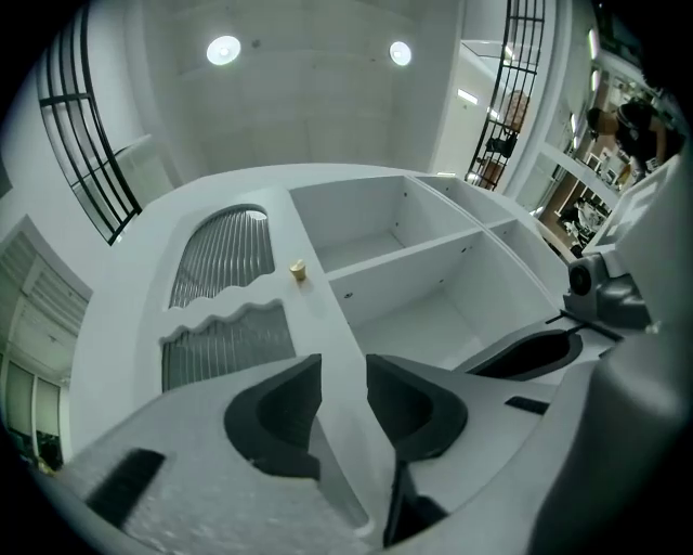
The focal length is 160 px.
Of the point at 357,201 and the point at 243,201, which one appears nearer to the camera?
the point at 243,201

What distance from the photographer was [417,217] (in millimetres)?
509

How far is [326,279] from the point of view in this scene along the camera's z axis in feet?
0.673

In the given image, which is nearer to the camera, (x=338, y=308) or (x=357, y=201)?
(x=338, y=308)

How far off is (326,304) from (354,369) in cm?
7.6

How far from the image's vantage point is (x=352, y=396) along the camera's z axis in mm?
125

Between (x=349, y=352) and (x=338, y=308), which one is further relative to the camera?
(x=338, y=308)

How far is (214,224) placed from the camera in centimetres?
28.6

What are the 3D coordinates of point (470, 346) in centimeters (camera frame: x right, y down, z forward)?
(35.4, 20.4, 38.5)

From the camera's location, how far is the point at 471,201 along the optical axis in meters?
0.537

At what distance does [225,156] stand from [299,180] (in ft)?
11.081

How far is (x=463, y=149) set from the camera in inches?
130.57

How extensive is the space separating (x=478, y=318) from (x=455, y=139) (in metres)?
5.165

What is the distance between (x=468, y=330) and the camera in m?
0.415

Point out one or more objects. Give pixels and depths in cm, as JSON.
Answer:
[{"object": "knob", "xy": [297, 269], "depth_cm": 18.3}]

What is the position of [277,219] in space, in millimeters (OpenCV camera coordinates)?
(-129, -103, 279)

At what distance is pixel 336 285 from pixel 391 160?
17.217 feet

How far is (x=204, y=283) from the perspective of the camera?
7.68 inches
